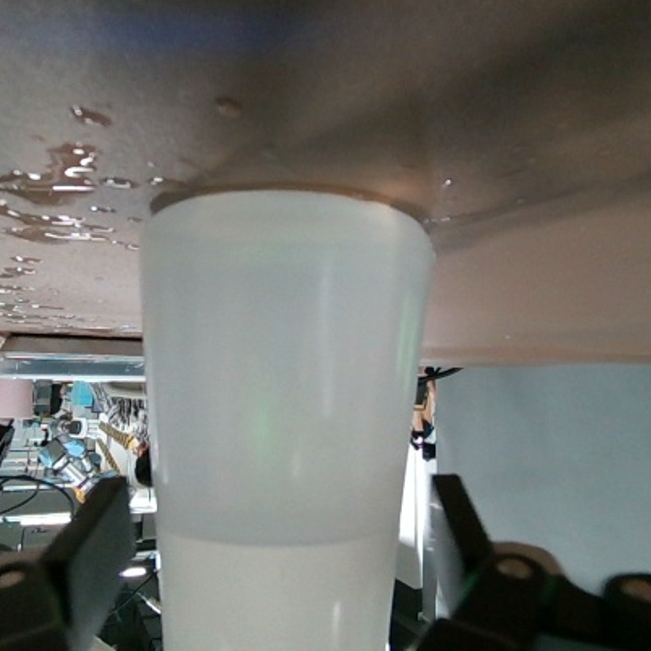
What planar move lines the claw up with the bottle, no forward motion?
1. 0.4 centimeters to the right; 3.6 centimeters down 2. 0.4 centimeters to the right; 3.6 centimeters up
2.
